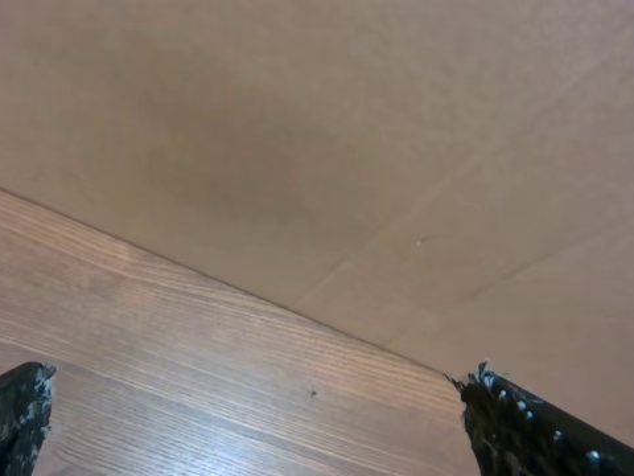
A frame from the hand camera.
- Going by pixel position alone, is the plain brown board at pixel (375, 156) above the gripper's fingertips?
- Yes.
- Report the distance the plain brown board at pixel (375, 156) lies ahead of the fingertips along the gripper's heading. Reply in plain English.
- Projected onto the approach axis, the distance from the fingertips to the plain brown board at pixel (375, 156) comes to 282 millimetres.
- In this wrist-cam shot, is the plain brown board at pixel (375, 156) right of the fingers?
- yes
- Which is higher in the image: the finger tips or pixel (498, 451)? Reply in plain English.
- The finger tips are higher in the image.
